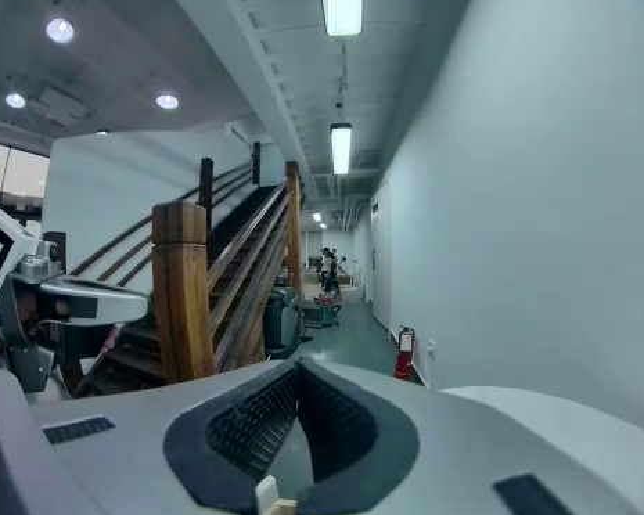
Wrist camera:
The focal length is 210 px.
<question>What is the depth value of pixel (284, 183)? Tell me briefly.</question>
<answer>About 245 cm from the camera.</answer>
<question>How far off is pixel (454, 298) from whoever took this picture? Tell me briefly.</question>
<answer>Estimated at 116 cm.</answer>
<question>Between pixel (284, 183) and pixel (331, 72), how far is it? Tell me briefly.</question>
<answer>They're about 131 cm apart.</answer>
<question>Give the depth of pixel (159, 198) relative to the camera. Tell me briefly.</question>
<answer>That's 213 cm.</answer>
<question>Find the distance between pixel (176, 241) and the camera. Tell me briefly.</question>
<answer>66 cm from the camera.</answer>
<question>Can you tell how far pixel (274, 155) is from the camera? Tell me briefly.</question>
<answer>I'd estimate 526 cm.</answer>
